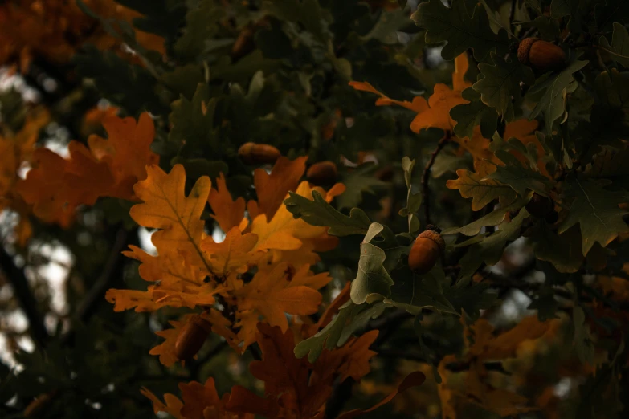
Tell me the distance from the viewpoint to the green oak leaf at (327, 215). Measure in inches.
~21.9 inches
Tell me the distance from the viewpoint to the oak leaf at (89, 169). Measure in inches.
~25.1 inches
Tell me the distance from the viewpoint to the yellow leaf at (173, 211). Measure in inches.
~22.7 inches
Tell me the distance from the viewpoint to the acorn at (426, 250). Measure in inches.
~21.0 inches
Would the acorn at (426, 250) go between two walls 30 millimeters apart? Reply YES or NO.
YES
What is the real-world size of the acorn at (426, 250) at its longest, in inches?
~1.1 inches
